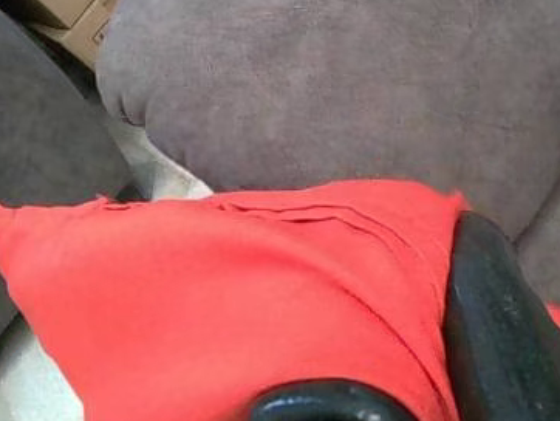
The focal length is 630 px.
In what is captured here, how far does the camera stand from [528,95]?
0.295 m

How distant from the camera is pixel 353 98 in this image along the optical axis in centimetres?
28.5

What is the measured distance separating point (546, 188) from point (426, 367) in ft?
0.957

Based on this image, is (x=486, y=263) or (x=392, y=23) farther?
(x=392, y=23)

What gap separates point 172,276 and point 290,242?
2.4 centimetres

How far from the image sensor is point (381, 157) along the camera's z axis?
28.4 centimetres

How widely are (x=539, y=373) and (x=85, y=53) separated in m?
1.103

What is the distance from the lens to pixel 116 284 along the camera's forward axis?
10.2 centimetres

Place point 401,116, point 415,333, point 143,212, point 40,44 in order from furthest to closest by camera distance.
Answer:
point 40,44 → point 401,116 → point 143,212 → point 415,333

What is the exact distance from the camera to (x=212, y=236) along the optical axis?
3.33 inches

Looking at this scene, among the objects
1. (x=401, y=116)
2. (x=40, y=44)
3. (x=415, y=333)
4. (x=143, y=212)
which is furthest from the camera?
(x=40, y=44)

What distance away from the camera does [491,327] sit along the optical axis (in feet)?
0.201

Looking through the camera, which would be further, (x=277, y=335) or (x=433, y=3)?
(x=433, y=3)

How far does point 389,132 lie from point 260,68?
69 millimetres

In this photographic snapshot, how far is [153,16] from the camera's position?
1.103 feet

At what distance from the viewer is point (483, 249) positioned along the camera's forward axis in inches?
2.80

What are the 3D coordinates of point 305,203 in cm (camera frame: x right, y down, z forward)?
(0.3, -0.1, 8.4)

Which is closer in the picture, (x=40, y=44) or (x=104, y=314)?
(x=104, y=314)

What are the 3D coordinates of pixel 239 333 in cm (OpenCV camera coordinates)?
(-0.5, 1.4, 7.2)

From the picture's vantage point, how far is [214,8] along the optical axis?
1.028 feet

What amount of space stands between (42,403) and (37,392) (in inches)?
0.89

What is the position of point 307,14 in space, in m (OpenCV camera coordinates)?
(0.013, -0.093, 0.293)

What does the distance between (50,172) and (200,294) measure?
0.908 metres
